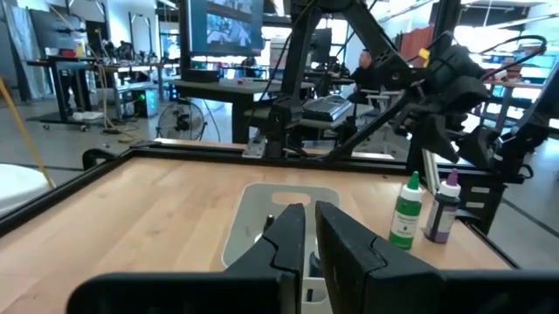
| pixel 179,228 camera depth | 45.2cm |
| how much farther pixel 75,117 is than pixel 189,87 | 255.1cm |
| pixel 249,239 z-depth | 42.2cm |
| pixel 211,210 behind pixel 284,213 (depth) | 41.7cm |
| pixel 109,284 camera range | 3.6cm |
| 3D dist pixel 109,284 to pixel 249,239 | 40.0cm |
